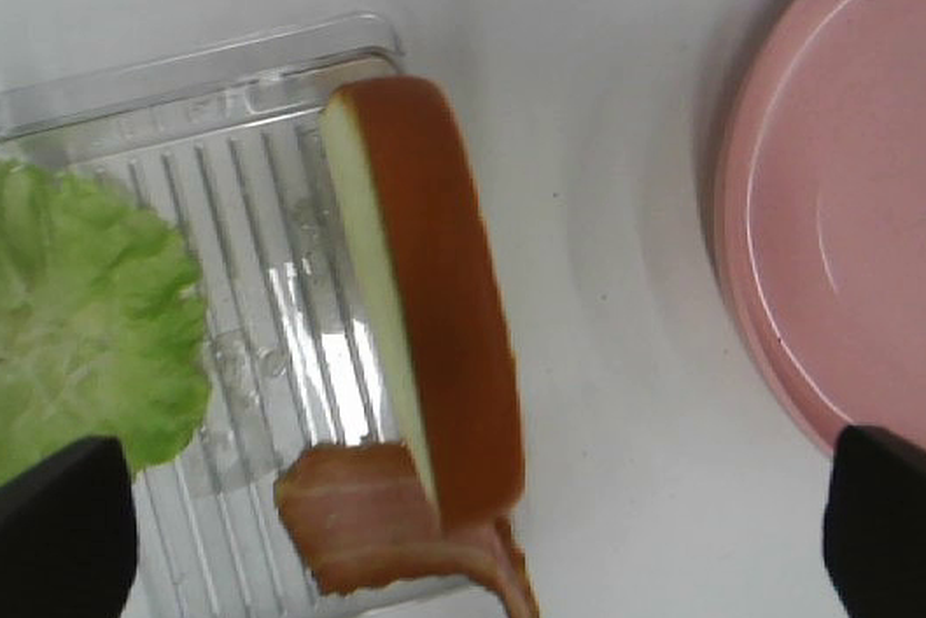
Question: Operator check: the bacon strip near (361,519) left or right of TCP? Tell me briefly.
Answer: Pretty sure it's left.

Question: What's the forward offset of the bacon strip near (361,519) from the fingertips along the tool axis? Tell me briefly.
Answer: 13.9 cm along the approach axis.

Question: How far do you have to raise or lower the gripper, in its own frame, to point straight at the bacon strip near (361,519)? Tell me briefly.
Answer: A correction of 10.9 cm down.

